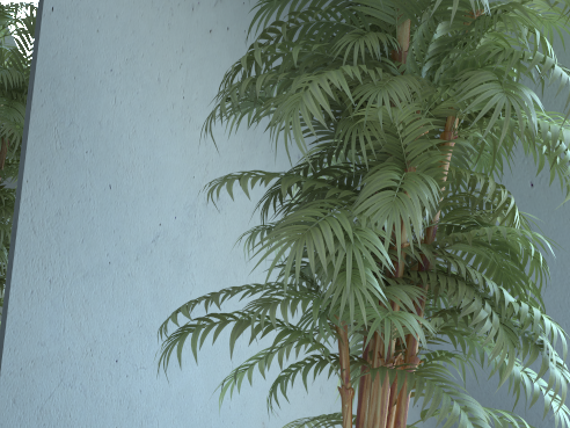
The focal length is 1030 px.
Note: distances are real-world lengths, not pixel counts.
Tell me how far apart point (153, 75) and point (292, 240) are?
4.58 ft

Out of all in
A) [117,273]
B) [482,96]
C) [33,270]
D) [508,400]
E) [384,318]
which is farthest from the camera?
[508,400]

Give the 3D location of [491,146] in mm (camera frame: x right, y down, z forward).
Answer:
(492, -158, 2555)

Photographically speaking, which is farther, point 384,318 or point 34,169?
point 34,169

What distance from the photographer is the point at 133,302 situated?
10.1ft

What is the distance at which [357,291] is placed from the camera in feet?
6.10

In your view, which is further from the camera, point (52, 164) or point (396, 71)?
point (52, 164)

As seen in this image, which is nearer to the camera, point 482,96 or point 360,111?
point 482,96

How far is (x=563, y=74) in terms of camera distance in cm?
191

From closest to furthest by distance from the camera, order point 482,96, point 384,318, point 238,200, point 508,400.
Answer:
1. point 482,96
2. point 384,318
3. point 238,200
4. point 508,400

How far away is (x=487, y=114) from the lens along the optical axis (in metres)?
2.48

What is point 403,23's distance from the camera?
231 centimetres

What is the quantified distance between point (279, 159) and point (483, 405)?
3.98 feet

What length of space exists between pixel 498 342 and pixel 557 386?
0.15m

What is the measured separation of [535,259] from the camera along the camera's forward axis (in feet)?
7.57

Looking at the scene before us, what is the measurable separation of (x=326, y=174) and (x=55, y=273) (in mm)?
960

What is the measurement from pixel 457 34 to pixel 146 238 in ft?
4.15

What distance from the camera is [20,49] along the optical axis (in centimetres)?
284

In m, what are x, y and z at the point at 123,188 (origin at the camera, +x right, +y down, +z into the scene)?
(-0.48, -0.08, 3.05)

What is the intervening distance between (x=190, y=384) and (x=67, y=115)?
0.93 meters

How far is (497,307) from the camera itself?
82.7 inches

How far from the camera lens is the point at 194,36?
10.6ft

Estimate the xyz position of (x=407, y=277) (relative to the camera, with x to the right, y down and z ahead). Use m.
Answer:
(0.25, 0.13, 2.19)
